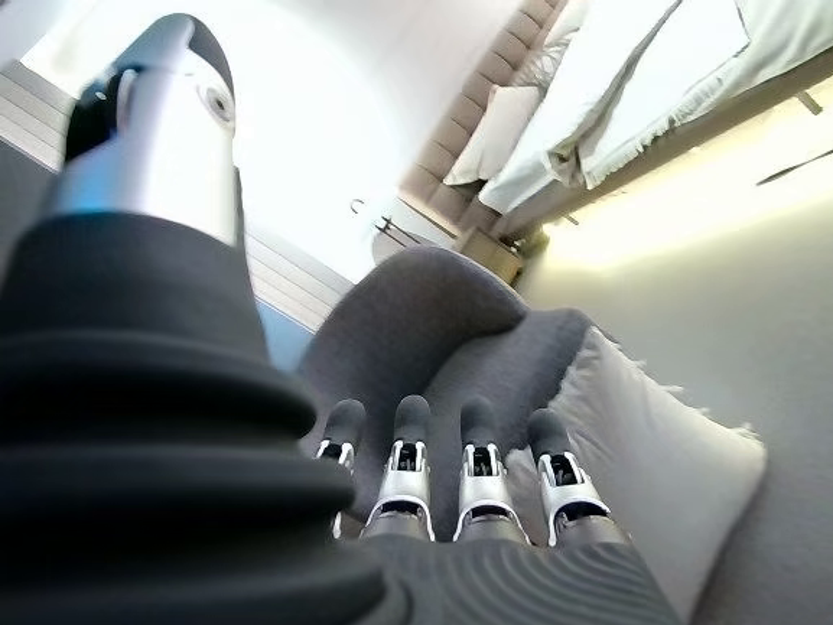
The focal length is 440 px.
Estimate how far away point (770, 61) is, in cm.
108.6
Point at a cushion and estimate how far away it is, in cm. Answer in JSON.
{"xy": [511, 107], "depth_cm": 268.5}
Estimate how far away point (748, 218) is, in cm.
124.6
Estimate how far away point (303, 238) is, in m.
2.453
